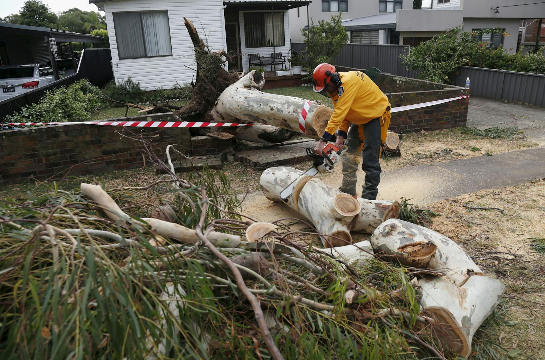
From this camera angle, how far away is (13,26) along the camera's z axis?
16359 mm

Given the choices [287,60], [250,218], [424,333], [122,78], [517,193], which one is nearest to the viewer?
[424,333]

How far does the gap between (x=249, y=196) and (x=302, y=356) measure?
3.93 meters

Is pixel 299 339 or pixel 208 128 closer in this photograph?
pixel 299 339

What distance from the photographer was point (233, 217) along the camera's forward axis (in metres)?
3.56

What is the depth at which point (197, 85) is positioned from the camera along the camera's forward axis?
7.89 metres

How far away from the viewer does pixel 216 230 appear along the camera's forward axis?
3.16m

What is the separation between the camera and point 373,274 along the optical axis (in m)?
2.91

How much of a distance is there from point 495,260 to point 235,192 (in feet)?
11.5

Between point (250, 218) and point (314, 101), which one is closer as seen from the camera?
point (250, 218)

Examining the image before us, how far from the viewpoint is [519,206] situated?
16.9 feet

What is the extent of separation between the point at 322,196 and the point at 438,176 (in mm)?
2874

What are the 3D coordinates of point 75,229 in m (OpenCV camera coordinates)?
(-1.08, 0.27, 2.22)

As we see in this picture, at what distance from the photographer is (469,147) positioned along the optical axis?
25.8 feet

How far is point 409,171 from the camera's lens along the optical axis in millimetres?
6703

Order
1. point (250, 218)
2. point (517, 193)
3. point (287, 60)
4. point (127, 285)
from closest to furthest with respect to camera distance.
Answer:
1. point (127, 285)
2. point (250, 218)
3. point (517, 193)
4. point (287, 60)

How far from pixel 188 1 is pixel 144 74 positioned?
3.28m

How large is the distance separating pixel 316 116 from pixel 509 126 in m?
5.48

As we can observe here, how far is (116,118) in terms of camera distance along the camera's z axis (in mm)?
8094

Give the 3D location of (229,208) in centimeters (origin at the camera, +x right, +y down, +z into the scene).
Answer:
(-39, 26, 367)

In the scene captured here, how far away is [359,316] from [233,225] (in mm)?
1138

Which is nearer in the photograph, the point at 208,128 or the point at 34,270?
the point at 34,270

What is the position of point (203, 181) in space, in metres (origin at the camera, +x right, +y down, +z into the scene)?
(-0.63, 0.01, 3.74)
